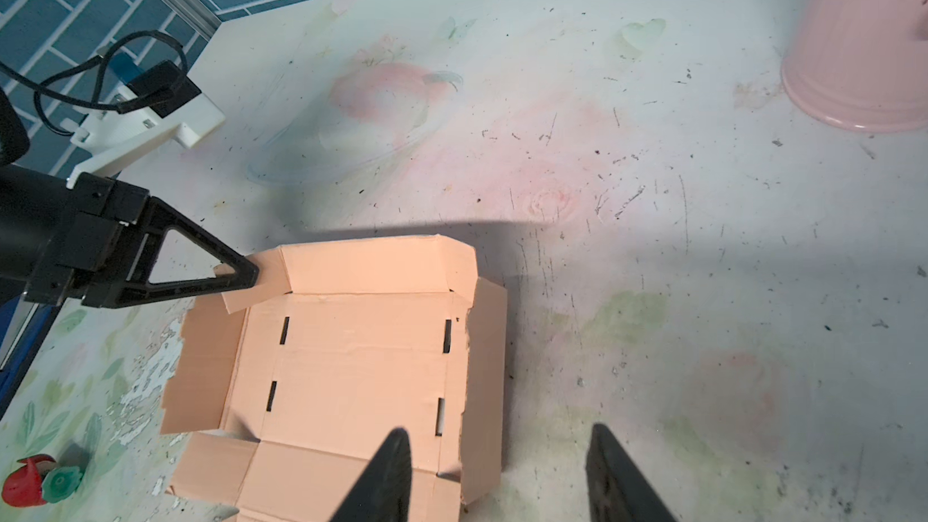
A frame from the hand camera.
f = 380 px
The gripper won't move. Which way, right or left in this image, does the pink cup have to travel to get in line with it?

left

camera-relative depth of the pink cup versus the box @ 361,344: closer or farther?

closer

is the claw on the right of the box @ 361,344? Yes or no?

yes

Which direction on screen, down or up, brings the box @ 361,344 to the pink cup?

up

